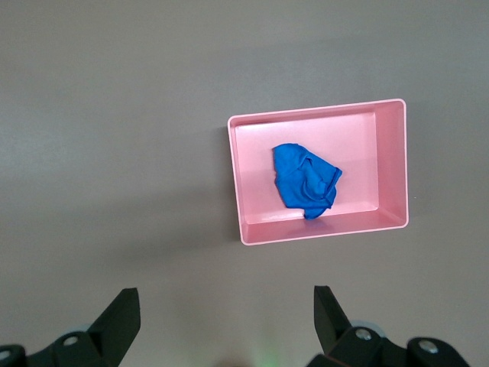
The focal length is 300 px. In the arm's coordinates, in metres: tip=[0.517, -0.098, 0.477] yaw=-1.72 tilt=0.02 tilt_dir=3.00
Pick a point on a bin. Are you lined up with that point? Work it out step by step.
Bin: at (238, 183)
Going straight down, the gripper lands at: (238, 184)
Error right in the picture ≈ -0.002 m
Error up in the picture ≈ 0.001 m
Picture right, in the arm's axes = (cos(yaw), sin(yaw)) = (cos(-1.72), sin(-1.72)) = (-0.149, -0.989)
Picture up, in the arm's axes = (-sin(yaw), cos(yaw)) = (0.989, -0.149)
Move = error right × picture right + error up × picture up = -0.002 × (-0.149, -0.989) + 0.001 × (0.989, -0.149) = (0.001, 0.002) m
Goal = tip + move = (0.517, -0.098) + (0.001, 0.002) = (0.518, -0.096) m
Length of the move = √(0.001² + 0.002²) = 0.002 m
Lined up (within 0.02 m)? 0.002 < 0.02, so yes
